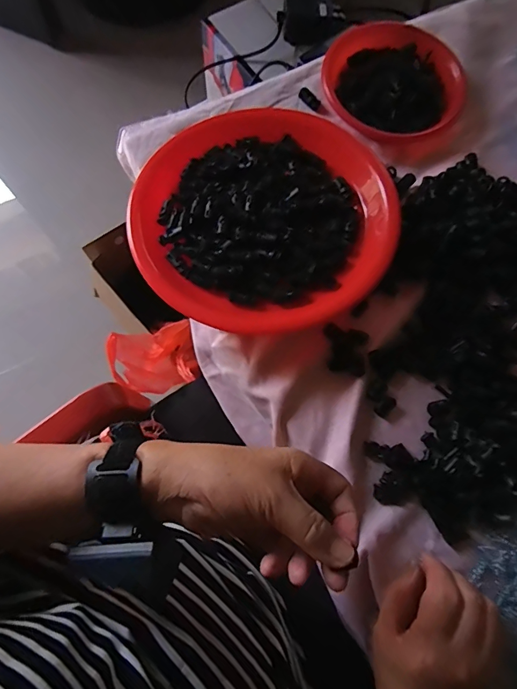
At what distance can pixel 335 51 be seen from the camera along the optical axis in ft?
1.586

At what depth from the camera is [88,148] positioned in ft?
6.843

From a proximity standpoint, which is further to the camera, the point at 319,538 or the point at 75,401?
the point at 75,401

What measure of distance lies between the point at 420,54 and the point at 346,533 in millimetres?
529

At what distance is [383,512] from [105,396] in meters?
0.284

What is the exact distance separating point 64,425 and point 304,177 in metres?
0.338

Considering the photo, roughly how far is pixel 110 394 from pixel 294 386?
0.185 meters

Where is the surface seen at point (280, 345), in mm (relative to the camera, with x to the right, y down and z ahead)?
(21, 1, 403)

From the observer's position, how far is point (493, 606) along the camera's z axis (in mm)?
307

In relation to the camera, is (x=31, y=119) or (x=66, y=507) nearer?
(x=66, y=507)

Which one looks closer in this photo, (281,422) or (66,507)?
(66,507)

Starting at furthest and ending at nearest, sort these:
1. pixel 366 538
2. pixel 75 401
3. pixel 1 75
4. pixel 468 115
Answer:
pixel 1 75, pixel 468 115, pixel 75 401, pixel 366 538

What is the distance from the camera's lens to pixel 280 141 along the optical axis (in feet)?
1.445

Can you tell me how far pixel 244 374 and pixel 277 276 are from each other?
0.100 metres

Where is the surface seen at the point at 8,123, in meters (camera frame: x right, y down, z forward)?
(-1.101, -0.976, 1.843)

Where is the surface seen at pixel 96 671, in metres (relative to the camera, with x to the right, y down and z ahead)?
(-0.089, 0.181, 0.231)

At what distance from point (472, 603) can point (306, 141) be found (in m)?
0.438

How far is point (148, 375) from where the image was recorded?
2.227ft

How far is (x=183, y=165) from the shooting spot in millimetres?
441

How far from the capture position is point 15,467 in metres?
0.281

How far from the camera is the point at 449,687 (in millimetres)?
293

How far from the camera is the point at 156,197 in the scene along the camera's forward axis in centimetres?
42.6

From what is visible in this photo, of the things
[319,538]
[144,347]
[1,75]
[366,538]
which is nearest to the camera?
[319,538]
